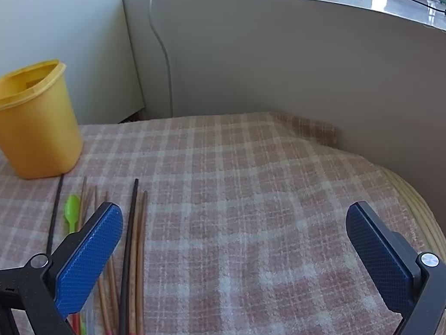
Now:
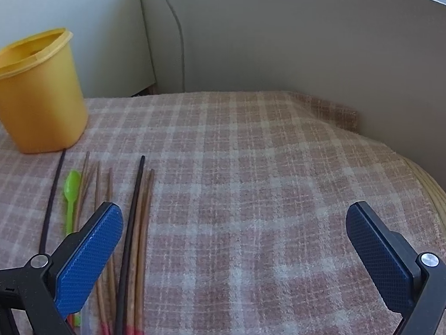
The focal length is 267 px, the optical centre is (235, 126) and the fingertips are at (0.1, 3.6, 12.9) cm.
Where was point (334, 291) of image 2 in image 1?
[316, 294]
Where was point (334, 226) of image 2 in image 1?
[313, 235]
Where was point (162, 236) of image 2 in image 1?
[157, 251]
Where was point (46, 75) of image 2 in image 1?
[43, 106]
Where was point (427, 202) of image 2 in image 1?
[403, 209]
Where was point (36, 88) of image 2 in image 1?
[33, 118]
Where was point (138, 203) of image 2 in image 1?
[134, 223]
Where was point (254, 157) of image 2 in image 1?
[238, 177]
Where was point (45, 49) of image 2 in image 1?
[42, 82]
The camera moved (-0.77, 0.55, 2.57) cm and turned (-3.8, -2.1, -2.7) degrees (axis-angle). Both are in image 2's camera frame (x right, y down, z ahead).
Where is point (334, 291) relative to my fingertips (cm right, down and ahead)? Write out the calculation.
Match in image 1: (316, 294)
Lens distortion: too large to triangulate
Depth ≈ 16.8 cm
Right of the camera ≈ 7.7 cm
Down from the camera ≈ 12.8 cm
From the fingertips = (right, down, depth) - fingertips = (7.7, 12.8, 16.8) - (0.1, 3.6, 12.9) = (7.6, 9.2, 3.9) cm
Between the fingers? no
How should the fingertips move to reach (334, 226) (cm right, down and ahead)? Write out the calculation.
Match in image 1: (313, 235)
Lens distortion: too large to triangulate
Depth ≈ 21.1 cm
Right of the camera ≈ 8.7 cm
Down from the camera ≈ 8.7 cm
From the fingertips = (right, down, depth) - fingertips = (8.7, 8.7, 21.1) - (0.1, 3.6, 12.9) = (8.6, 5.1, 8.2) cm
Between the fingers? no
